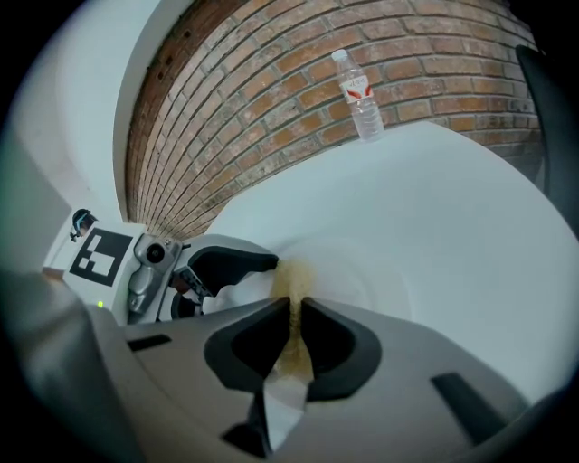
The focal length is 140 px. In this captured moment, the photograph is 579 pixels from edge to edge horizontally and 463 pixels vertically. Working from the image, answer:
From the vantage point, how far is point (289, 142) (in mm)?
392

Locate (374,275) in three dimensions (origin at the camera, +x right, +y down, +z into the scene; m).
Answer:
(0.071, 0.039, 0.108)

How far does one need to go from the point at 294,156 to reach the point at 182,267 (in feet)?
1.44

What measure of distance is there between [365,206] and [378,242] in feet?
0.20

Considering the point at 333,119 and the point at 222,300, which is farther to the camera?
the point at 333,119

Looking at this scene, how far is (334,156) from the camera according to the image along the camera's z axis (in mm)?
329

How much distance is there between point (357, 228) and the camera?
0.15 m

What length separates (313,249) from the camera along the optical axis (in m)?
0.16

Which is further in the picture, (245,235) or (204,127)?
(204,127)

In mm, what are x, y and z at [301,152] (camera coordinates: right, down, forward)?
(24, -257, 409)

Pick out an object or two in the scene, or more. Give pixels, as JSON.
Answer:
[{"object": "clear water bottle", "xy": [359, 95]}, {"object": "sponge", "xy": [294, 278]}]

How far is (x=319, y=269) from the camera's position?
14.1cm

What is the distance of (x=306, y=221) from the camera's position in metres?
0.21

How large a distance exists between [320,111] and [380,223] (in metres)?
0.37

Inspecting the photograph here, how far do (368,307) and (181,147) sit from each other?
79.4 cm

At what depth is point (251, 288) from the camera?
163mm

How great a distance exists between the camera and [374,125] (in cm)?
24.9

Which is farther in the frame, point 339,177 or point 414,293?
point 339,177
